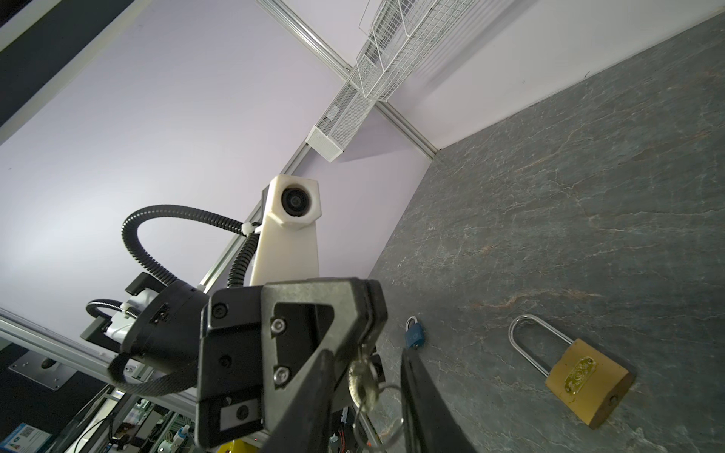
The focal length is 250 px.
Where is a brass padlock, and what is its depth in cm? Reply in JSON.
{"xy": [587, 379], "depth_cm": 23.3}
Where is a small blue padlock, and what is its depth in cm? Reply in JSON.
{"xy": [414, 329], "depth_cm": 47.0}
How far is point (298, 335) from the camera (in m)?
0.13
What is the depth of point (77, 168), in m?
0.63
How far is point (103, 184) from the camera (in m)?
0.64
